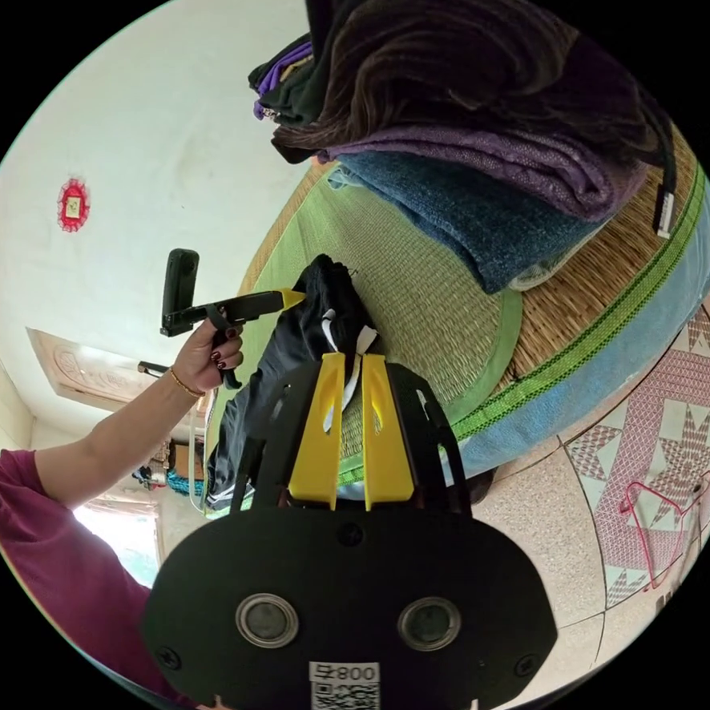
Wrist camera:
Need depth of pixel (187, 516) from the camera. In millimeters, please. Its depth is about 2264 millimeters.
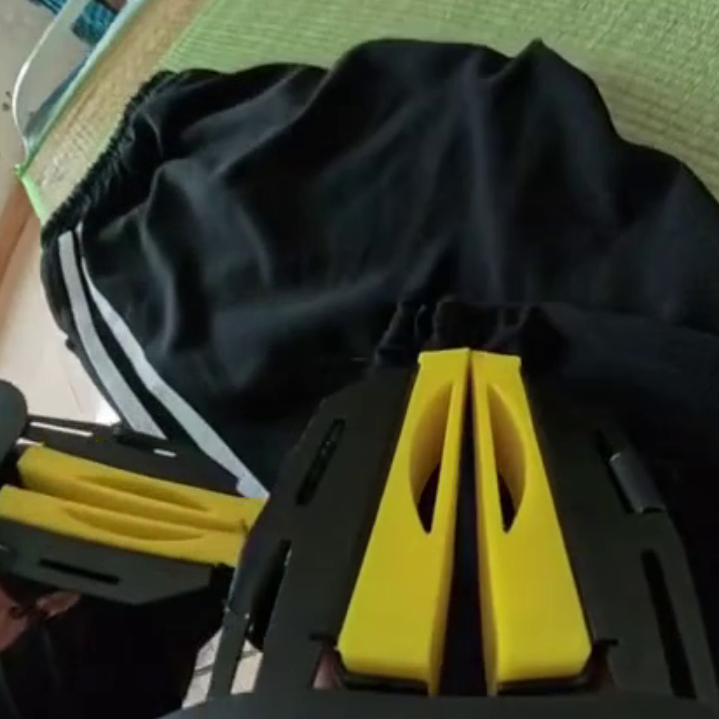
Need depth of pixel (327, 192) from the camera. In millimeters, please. Its depth is about 312 millimeters.
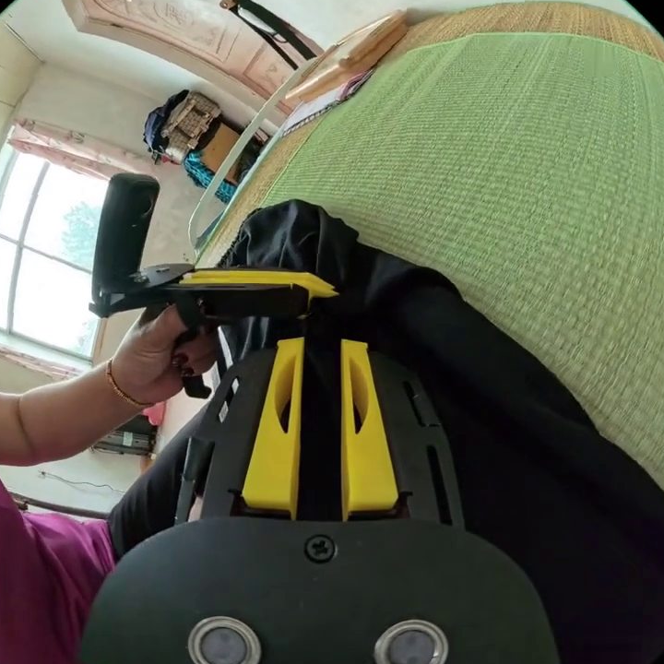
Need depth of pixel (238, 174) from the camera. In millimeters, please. Its depth is about 2137 millimeters.
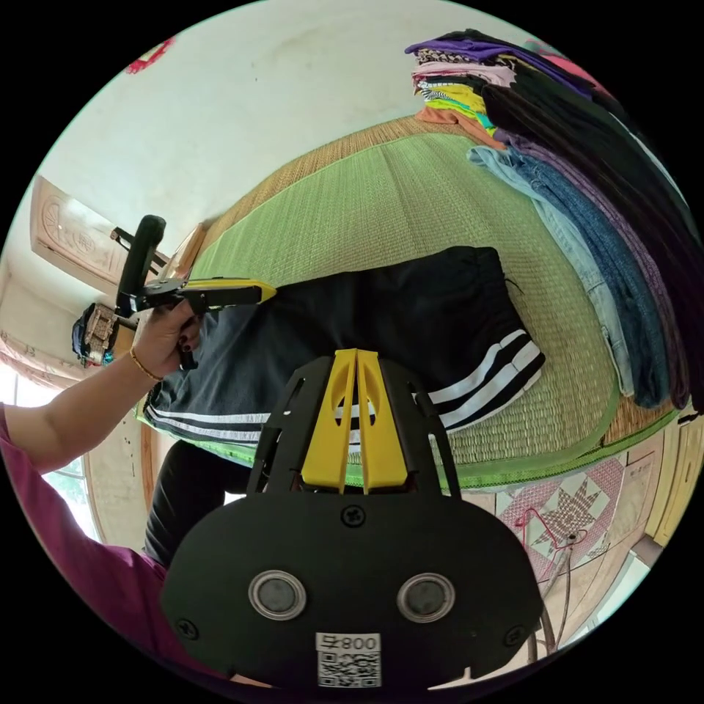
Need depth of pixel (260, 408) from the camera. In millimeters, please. Its depth is about 301 millimeters.
